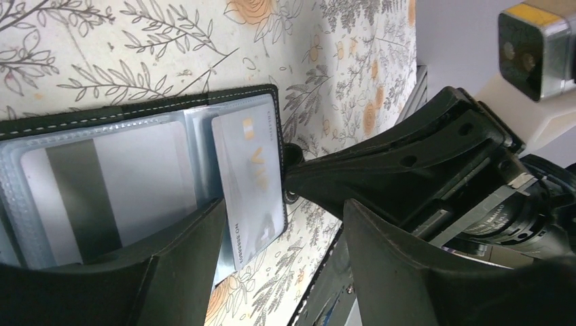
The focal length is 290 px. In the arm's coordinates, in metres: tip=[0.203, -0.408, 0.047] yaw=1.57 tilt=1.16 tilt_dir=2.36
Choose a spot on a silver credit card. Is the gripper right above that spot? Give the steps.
Silver credit card: at (244, 128)
Going straight down, the gripper lands at: (246, 195)
Error right in the image ≈ -0.001 m
Error up in the image ≈ 0.037 m
Image right, in the arm's axes = (cos(yaw), sin(yaw)) = (cos(1.57), sin(1.57)) = (0.001, 1.000)
Image up, in the arm's axes = (-sin(yaw), cos(yaw)) = (-1.000, 0.001)
Move = error right · image right + error up · image up = -0.001 · (0.001, 1.000) + 0.037 · (-1.000, 0.001) = (-0.037, -0.001) m
New position = tip + move = (0.203, -0.408) + (-0.037, -0.001) = (0.166, -0.409) m
Length of the move = √((-0.037)² + (-0.001)²) = 0.037 m
Lined up (within 0.02 m)? 0.037 ≥ 0.02, so no
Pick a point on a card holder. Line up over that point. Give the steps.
Card holder: at (111, 171)
Going straight down, the gripper lands at: (246, 195)
Error right in the image ≈ -0.068 m
Error up in the image ≈ 0.024 m
Image right, in the arm's axes = (cos(yaw), sin(yaw)) = (cos(1.57), sin(1.57)) = (0.001, 1.000)
Image up, in the arm's axes = (-sin(yaw), cos(yaw)) = (-1.000, 0.001)
Move = error right · image right + error up · image up = -0.068 · (0.001, 1.000) + 0.024 · (-1.000, 0.001) = (-0.024, -0.068) m
New position = tip + move = (0.203, -0.408) + (-0.024, -0.068) = (0.179, -0.476) m
Length of the move = √((-0.024)² + (-0.068)²) = 0.072 m
Already lined up (within 0.02 m)? 0.072 ≥ 0.02, so no
